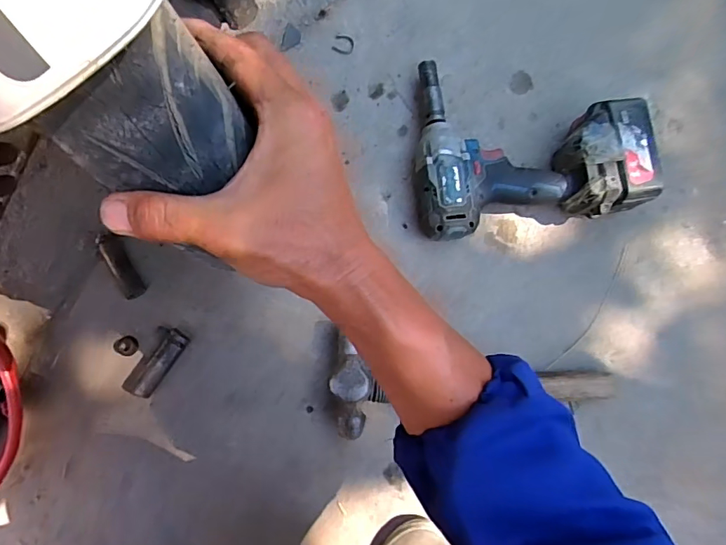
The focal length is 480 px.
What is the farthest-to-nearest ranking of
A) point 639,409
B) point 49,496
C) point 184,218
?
point 639,409
point 49,496
point 184,218

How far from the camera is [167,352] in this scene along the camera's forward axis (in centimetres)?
50.8

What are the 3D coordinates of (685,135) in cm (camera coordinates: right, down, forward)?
(36.7, -15.7, 59.1)

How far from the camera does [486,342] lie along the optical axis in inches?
21.68

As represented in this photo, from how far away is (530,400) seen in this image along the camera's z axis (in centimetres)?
26.6

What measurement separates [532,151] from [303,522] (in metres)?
0.49

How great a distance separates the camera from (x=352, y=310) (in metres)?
0.25

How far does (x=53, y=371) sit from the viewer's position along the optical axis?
0.51 meters

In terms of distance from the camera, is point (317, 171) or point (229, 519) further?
point (229, 519)

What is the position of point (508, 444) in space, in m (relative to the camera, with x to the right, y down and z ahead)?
(0.072, 0.086, 0.250)

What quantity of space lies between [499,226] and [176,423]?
1.404 ft

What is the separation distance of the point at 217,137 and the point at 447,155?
0.34 metres

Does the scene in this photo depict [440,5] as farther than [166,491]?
Yes

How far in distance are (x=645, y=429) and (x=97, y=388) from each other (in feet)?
2.03

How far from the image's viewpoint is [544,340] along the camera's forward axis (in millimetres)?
556

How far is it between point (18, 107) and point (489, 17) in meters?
0.59

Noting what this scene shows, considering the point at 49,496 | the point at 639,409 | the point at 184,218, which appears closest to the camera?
the point at 184,218

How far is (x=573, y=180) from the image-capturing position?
527 millimetres

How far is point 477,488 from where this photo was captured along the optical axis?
24.3 cm

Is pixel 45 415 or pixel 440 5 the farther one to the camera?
pixel 440 5

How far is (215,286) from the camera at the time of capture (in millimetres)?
538

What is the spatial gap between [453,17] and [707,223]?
1.243 feet

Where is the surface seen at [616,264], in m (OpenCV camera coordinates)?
(0.285, -0.009, 0.575)
